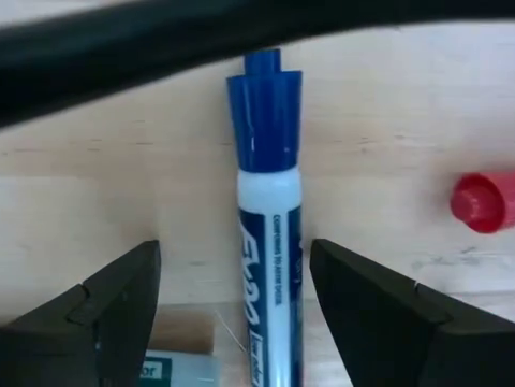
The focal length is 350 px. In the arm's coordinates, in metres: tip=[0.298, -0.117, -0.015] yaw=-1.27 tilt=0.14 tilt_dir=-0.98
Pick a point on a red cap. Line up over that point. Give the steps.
Red cap: at (497, 201)
Where the gripper would land: (239, 257)
Gap right in the picture: about 0.069 m
Gap up in the picture: about 0.020 m
Picture right, in the arm's axes = (cos(yaw), sin(yaw)) = (cos(-1.27), sin(-1.27)) = (0.296, -0.955)
Picture up, in the arm's axes = (-sin(yaw), cos(yaw)) = (0.955, 0.296)
Move = gap right * picture right + gap up * picture up = 0.069 * (0.296, -0.955) + 0.020 * (0.955, 0.296) = (0.040, -0.060) m
New position = tip + move = (0.298, -0.117) + (0.040, -0.060) = (0.338, -0.177) m
Distance to move = sqrt(0.040^2 + (-0.060)^2) = 0.072 m
Lined up before moving (within 0.02 m)? 0.072 >= 0.02, so no
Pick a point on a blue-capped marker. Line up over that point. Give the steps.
Blue-capped marker: at (267, 237)
Where the gripper would land: (239, 257)
Gap right in the picture: about 0.004 m
Gap up in the picture: about 0.013 m
Picture right, in the arm's axes = (cos(yaw), sin(yaw)) = (cos(-1.27), sin(-1.27)) = (0.296, -0.955)
Picture up, in the arm's axes = (-sin(yaw), cos(yaw)) = (0.955, 0.296)
Move = gap right * picture right + gap up * picture up = 0.004 * (0.296, -0.955) + 0.013 * (0.955, 0.296) = (0.014, 0.000) m
New position = tip + move = (0.298, -0.117) + (0.014, 0.000) = (0.312, -0.117) m
Distance to move = sqrt(0.014^2 + 0.000^2) = 0.014 m
Lined up before moving (within 0.02 m)? 0.014 < 0.02, so yes
